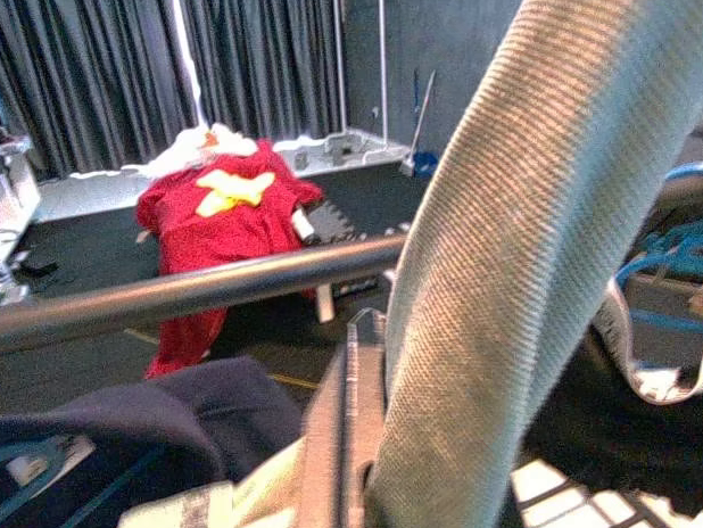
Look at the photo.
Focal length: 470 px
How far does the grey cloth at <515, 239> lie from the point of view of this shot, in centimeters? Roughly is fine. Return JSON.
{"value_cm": 7}
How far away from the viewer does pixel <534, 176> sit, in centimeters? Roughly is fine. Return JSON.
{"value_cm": 7}
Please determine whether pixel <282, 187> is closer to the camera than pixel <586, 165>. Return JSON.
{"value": false}
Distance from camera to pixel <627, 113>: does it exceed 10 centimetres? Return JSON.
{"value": false}
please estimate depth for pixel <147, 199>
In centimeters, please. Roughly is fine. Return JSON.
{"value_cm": 157}
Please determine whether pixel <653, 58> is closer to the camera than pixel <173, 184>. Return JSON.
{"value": true}
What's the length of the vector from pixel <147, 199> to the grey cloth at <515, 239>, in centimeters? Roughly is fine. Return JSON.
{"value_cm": 167}
